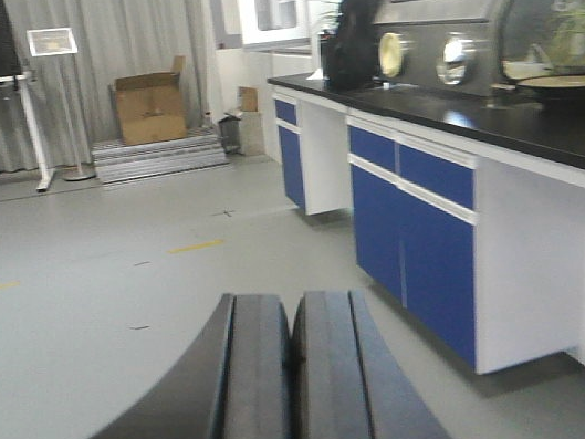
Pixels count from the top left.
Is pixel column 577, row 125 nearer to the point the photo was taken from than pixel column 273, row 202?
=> Yep.
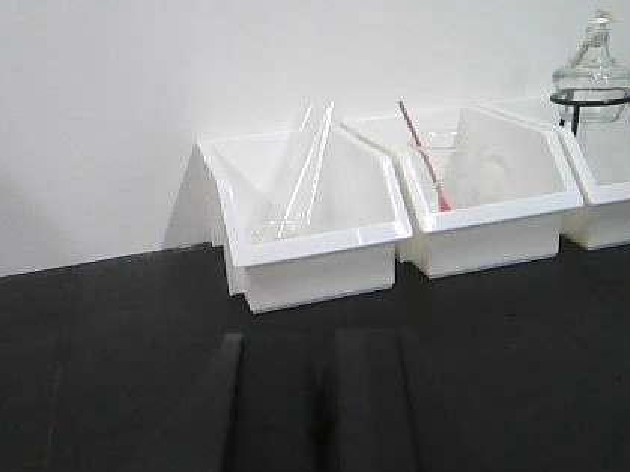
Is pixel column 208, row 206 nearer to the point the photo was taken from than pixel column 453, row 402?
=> Nope.
